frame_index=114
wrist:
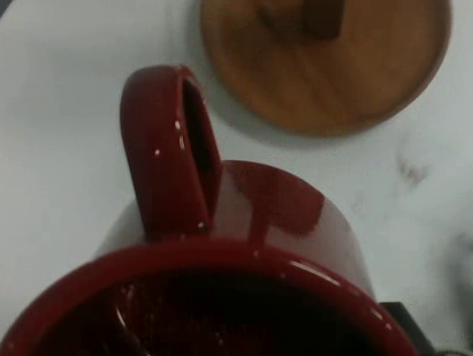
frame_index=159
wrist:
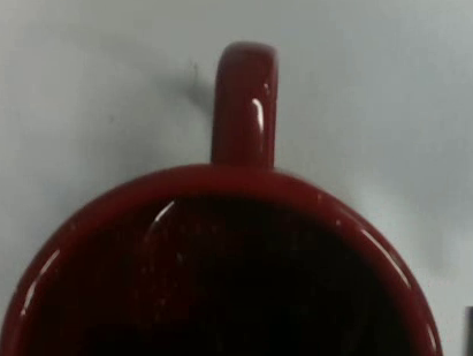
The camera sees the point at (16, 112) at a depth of 0.235 m.
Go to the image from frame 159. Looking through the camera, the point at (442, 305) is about 0.231 m away.
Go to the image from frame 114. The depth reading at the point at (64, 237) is 0.406 m.
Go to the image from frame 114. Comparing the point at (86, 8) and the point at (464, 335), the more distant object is the point at (86, 8).
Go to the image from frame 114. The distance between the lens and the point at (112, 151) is 0.417 m.
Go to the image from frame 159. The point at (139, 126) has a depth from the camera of 0.232 m.
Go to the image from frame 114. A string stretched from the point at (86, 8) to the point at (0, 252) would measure 0.158 m.
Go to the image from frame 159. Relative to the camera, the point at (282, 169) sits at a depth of 0.230 m.
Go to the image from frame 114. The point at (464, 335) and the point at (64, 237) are 0.232 m apart.
